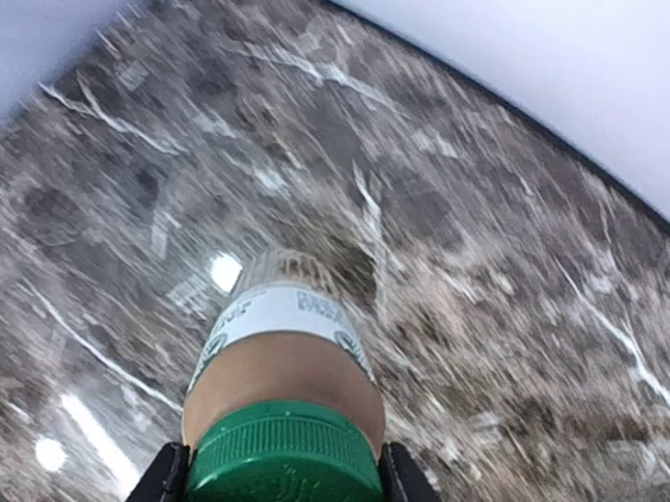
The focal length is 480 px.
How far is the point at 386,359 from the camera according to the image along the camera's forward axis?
1.404 ft

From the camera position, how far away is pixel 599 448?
1.256 feet

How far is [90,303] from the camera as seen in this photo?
18.12 inches

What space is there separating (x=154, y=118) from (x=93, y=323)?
256 mm

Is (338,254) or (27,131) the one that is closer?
(338,254)

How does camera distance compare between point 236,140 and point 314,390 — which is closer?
point 314,390

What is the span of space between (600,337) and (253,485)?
0.440 meters

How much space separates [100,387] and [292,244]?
244 millimetres

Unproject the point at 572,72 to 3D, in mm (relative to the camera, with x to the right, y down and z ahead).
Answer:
(250, -179, 434)

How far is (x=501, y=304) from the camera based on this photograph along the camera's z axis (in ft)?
1.437

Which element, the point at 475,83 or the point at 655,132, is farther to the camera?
the point at 475,83

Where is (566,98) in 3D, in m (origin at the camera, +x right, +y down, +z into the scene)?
(0.257, -0.160, 0.467)

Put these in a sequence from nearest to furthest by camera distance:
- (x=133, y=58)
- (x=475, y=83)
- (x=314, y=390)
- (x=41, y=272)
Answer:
(x=314, y=390) < (x=41, y=272) < (x=475, y=83) < (x=133, y=58)

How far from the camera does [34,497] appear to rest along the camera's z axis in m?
0.387

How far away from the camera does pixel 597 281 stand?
0.438 meters

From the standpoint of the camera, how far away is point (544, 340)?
16.65 inches

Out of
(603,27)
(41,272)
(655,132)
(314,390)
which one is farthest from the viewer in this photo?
(41,272)

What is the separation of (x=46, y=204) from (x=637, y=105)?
667 mm

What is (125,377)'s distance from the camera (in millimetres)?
432

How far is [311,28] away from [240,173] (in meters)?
0.226

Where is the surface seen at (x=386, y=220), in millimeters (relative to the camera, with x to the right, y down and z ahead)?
(51, -30, 474)

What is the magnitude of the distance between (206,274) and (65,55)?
0.479m

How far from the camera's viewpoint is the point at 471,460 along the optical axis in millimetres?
391
